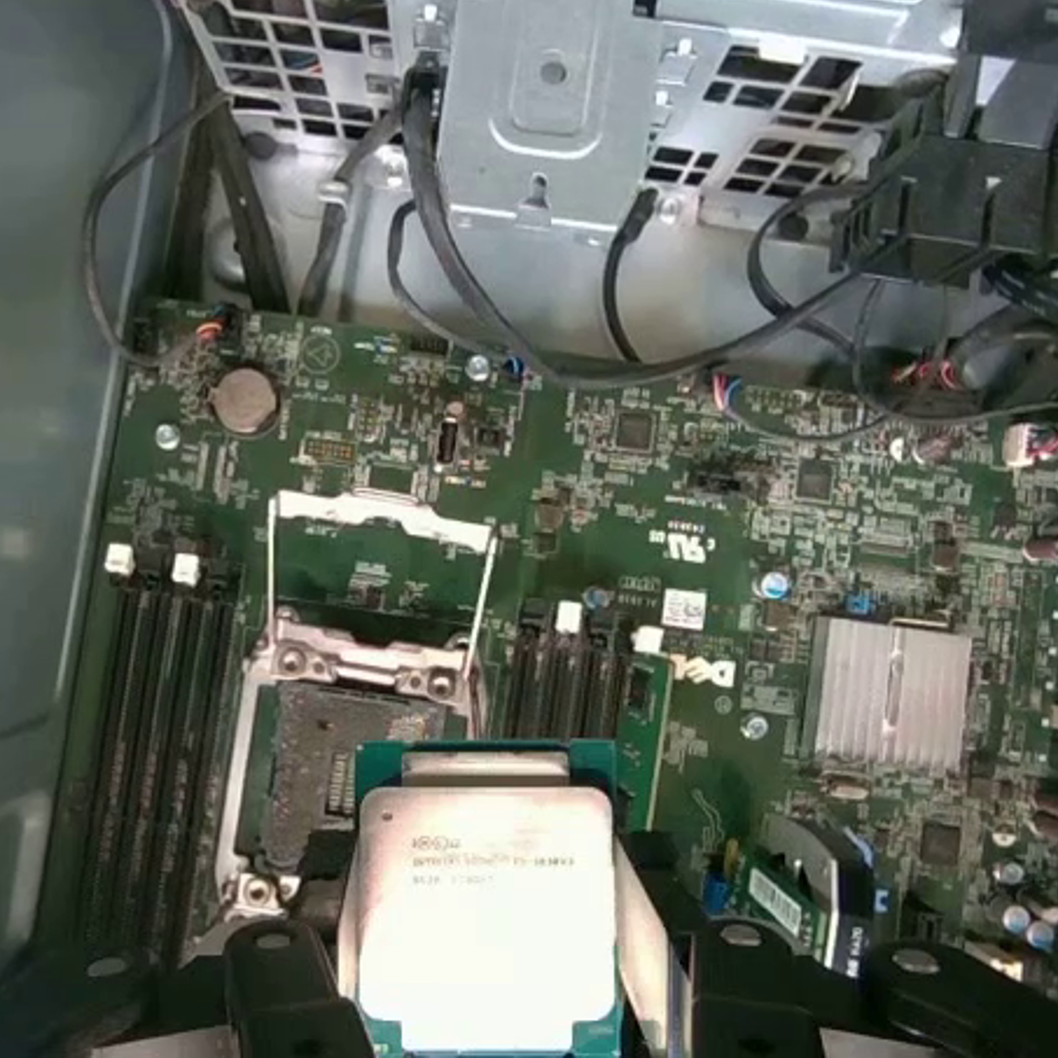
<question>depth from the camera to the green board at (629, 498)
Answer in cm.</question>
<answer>The z-distance from the camera to the green board at (629, 498) is 29.1 cm.</answer>
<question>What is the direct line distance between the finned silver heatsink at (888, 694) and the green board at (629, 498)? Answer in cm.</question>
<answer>A straight line from the finned silver heatsink at (888, 694) to the green board at (629, 498) would be 9.6 cm long.</answer>
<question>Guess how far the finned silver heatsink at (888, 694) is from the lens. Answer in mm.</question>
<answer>The estimated depth of the finned silver heatsink at (888, 694) from the camera is 275 mm.</answer>
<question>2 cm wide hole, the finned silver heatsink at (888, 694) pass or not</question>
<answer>No</answer>
